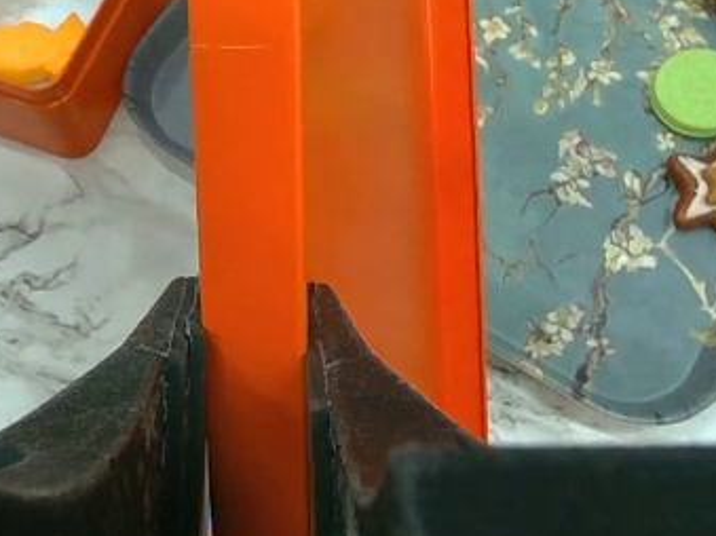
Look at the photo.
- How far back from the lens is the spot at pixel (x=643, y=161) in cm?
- Roughly 39.9 cm.
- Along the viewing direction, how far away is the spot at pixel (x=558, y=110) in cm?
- Roughly 40.5 cm.
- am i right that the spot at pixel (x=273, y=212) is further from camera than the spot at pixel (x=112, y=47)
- Nope.
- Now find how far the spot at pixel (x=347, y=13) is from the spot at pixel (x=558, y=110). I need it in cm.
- Roughly 24.6 cm.
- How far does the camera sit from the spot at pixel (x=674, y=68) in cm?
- Roughly 40.4 cm.
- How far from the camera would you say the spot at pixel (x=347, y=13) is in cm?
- Roughly 18.1 cm.
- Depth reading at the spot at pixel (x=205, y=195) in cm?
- Roughly 11.1 cm.
